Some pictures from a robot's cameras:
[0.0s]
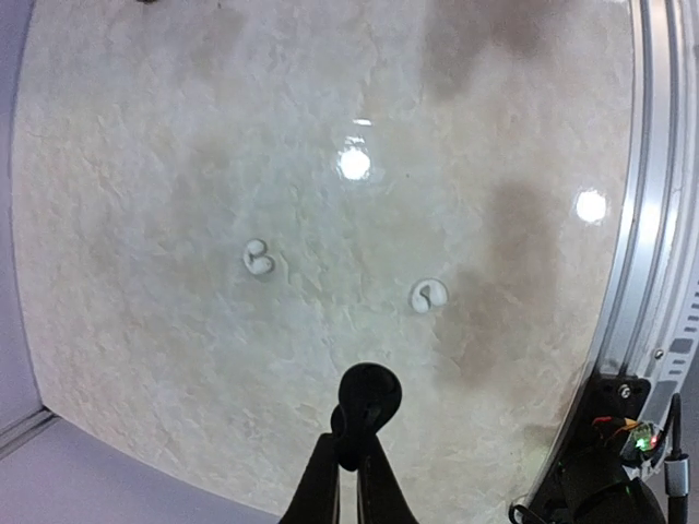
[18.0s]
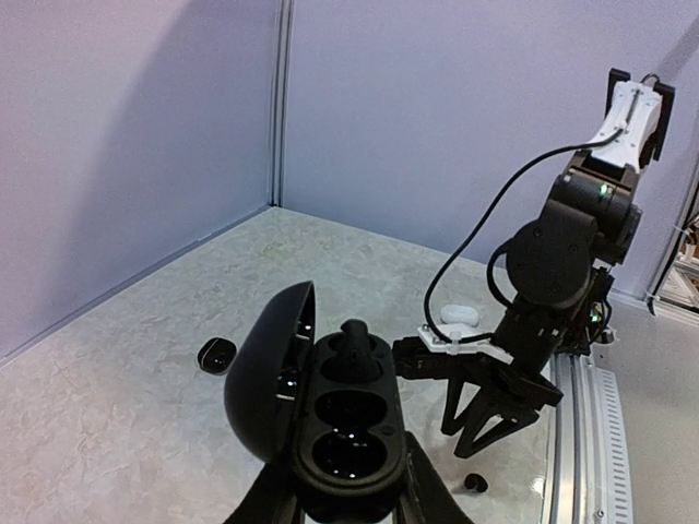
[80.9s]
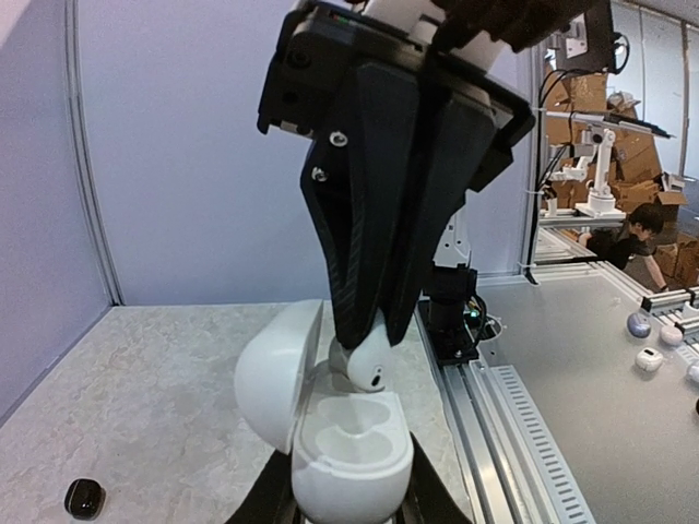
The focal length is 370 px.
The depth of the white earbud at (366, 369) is 9.2 cm.
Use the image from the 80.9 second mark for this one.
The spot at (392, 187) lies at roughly 9.7 cm from the camera.
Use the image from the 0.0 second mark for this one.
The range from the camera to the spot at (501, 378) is 28.3 cm.
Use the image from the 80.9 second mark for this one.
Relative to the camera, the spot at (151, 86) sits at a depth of 66.9 cm.
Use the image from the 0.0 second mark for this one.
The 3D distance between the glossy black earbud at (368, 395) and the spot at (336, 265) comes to 21.1 cm.
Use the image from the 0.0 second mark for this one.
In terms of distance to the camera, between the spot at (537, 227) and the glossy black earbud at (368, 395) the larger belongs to the spot at (537, 227).
